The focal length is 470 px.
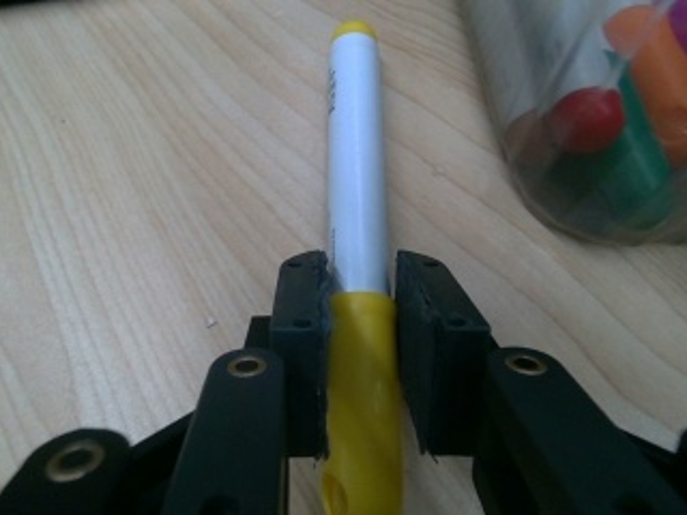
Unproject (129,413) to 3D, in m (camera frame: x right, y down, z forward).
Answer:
(-0.048, 0.035, 0.102)

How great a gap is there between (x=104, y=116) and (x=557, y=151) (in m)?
0.126

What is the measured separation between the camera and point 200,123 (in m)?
0.137

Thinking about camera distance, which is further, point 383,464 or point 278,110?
point 278,110

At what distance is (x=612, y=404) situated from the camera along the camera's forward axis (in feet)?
0.357

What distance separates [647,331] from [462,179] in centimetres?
5.9

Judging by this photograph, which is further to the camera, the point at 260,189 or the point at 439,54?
the point at 439,54

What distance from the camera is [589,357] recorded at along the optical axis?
0.113 m

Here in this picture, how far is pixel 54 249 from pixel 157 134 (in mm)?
44

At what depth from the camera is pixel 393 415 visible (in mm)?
83

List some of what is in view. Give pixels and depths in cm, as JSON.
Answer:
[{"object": "yellow marker", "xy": [357, 183], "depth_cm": 9.9}]

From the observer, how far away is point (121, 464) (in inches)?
2.14

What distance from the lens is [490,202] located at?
0.427 feet

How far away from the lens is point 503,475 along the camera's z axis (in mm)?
67

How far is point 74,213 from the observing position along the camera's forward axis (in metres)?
0.122

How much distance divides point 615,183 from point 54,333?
13.7cm

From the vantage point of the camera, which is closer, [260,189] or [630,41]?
[630,41]

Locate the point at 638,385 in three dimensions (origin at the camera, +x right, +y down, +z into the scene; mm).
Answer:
(68, 30, 111)
